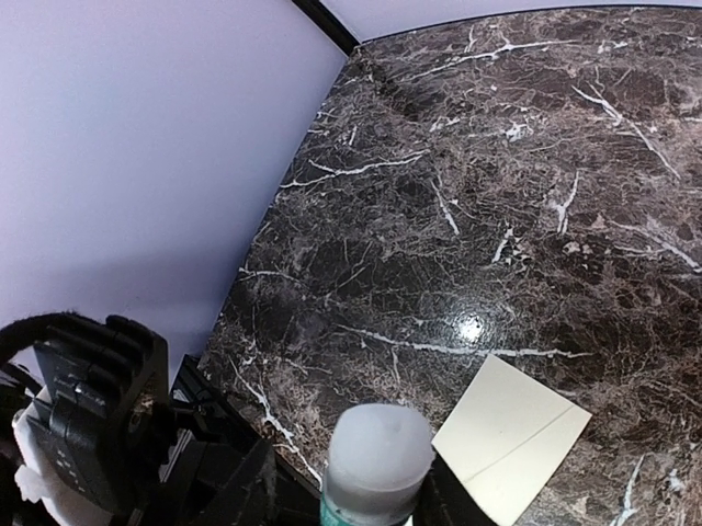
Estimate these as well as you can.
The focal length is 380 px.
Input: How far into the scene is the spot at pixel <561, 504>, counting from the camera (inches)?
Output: 8.7 inches
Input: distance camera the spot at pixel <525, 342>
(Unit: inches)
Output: 11.7 inches
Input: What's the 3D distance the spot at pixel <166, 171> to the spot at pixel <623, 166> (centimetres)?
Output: 61.6 centimetres
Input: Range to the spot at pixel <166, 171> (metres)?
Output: 0.548 metres
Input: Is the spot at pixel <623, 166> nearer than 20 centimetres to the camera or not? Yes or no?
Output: no
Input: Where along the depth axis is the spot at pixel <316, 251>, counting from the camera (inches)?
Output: 20.4 inches
